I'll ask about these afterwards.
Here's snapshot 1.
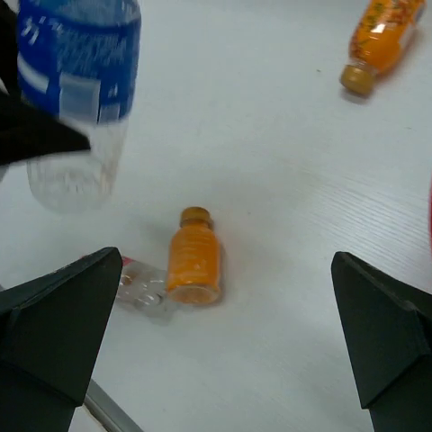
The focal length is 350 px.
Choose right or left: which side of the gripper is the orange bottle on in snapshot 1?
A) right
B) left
A
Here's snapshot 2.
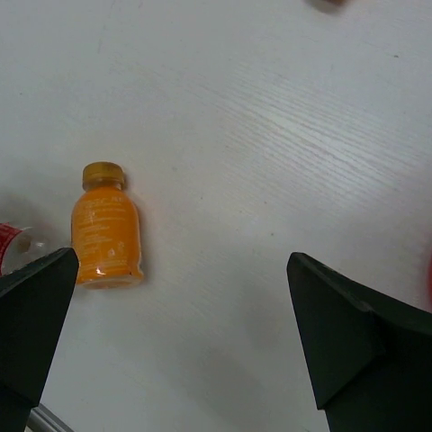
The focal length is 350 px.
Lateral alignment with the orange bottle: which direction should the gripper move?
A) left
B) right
A
